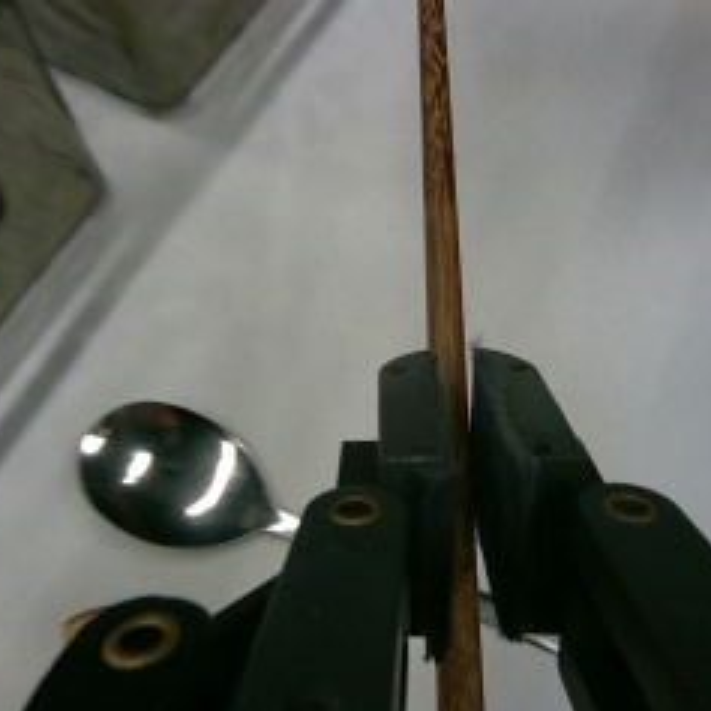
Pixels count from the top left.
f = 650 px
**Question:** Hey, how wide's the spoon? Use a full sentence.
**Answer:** The estimated width of the spoon is 4.6 cm.

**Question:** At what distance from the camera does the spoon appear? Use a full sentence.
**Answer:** The range from the camera to the spoon is 17.3 cm.

